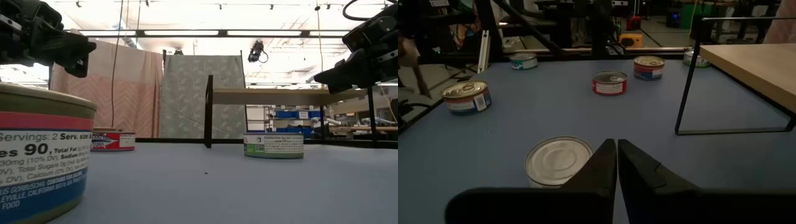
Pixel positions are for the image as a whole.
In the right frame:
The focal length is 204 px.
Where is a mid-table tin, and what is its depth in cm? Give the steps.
Location: (559, 160)
Opposite edges: (529, 181), (580, 139)
Size in pixels = sqrt((580 - 529)^2 + (181 - 139)^2) = 66 px
True size: about 8.2 cm
Depth = focal length * true size / size in pixels = 204 * 8.2 / 66 = 25.3 cm
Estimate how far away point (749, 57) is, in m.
0.217
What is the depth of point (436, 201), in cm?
23.9
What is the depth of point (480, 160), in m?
0.296
